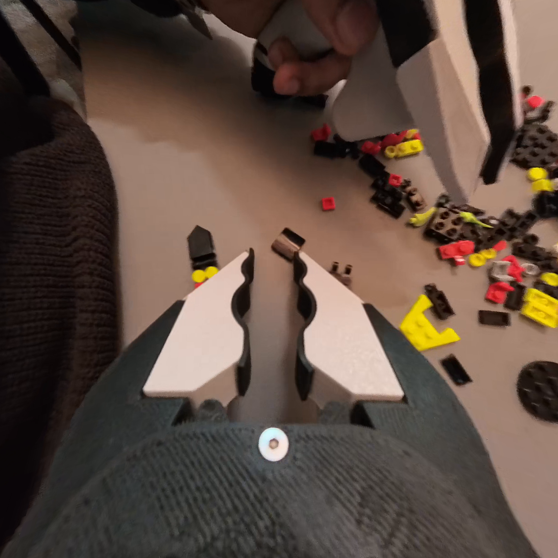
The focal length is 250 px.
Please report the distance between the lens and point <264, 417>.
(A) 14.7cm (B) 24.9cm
(A)
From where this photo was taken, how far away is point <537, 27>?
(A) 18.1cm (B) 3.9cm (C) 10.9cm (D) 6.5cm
(A)
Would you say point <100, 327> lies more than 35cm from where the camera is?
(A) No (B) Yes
(A)
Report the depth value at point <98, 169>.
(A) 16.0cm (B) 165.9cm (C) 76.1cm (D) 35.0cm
(A)
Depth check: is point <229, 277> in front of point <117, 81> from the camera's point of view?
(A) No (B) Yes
(B)
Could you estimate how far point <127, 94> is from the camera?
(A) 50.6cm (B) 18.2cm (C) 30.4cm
(B)
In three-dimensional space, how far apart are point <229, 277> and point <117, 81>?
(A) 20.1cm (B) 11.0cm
(A)
